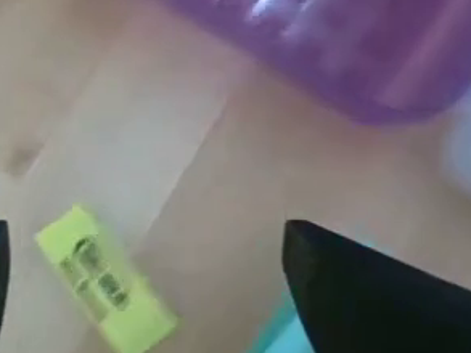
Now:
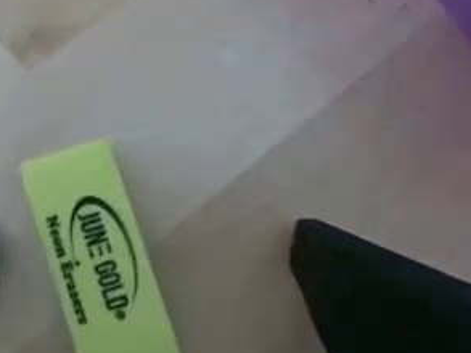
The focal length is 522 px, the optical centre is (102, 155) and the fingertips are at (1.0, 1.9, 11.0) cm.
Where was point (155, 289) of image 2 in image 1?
[139, 282]
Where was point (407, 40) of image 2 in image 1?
[235, 86]
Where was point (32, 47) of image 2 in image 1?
[18, 164]
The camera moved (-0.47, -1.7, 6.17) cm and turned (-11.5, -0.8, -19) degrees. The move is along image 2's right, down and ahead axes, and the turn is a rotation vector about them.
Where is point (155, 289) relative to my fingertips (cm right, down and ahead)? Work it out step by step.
In image 1: (139, 282)
Lens distortion: small
Without the rotation = (139, 282) rotated by (11.5, 0.8, 19) degrees = (120, 183)
Disparity in y = 183 - 289 = -106 px
Pixels from centre = 183 - 155 = 28 px
Depth = (focal length · move down - pixels from centre · move ahead) / disparity = (522 · (-1.7) - 28 · 6.17) / (-106) = (-887.4 - 172.76) / (-106) = -1060.16 / (-106) = 10.0 cm
Right of the camera = (x - centre x) · depth / focal length = (155 - 102) · 10.0 / 522 = 1.0 cm
Down from the camera = (y - centre y) · depth / focal length = (289 - 155) · 10.0 / 522 = 2.6 cm
From the fingertips = (right, down, depth) - fingertips = (1.0, 2.6, 10.0) - (1.0, 1.9, 11.0) = (0.0, 0.7, -1.0) cm
Would closing now pinch that exact spot? yes
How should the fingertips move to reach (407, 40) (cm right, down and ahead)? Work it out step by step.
In image 1: (235, 86)
Lens distortion: small
Without the rotation = (235, 86) rotated by (11.5, 0.8, 19) degrees = (282, 28)
Disparity in x = 282 - 407 = -125 px
Pixels from centre = 282 - 102 = 180 px
Depth = (focal length · move right - pixels from centre · move ahead) / disparity = (522 · (-0.47) - 180 · 6.17) / (-125) = (-245.34 - 1110.6) / (-125) = -1355.94 / (-125) = 10.8 cm
Right of the camera = (x - centre x) · depth / focal length = (407 - 102) · 10.8 / 522 = 6.3 cm
Down from the camera = (y - centre y) · depth / focal length = (40 - 155) · 10.8 / 522 = -2.4 cm
From the fingertips = (right, down, depth) - fingertips = (6.3, -2.4, 10.8) - (1.0, 1.9, 11.0) = (5.3, -4.3, -0.2) cm
Would closing now pinch that exact spot? no
